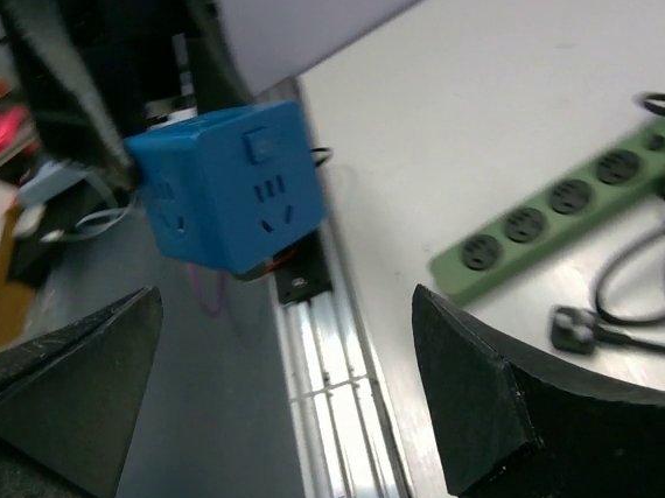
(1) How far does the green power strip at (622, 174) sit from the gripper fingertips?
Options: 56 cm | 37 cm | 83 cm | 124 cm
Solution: 37 cm
